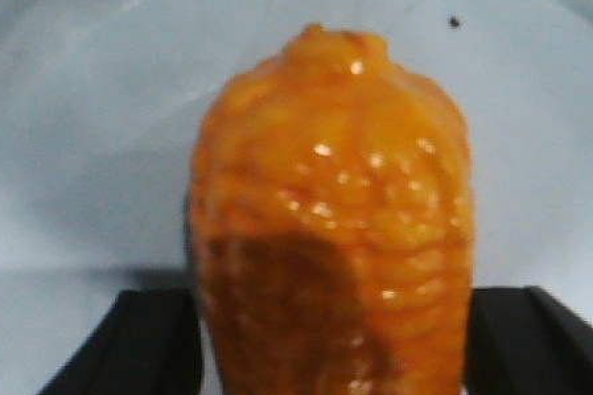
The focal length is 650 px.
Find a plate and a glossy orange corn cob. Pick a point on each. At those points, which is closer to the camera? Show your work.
Plate: pixel (60, 81), depth: about 12.0 cm
Glossy orange corn cob: pixel (333, 196), depth: about 9.3 cm
Depths: 9.3 < 12.0
Closer to the camera: glossy orange corn cob
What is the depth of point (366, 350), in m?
0.100
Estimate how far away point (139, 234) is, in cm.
12.8
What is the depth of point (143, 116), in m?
0.122
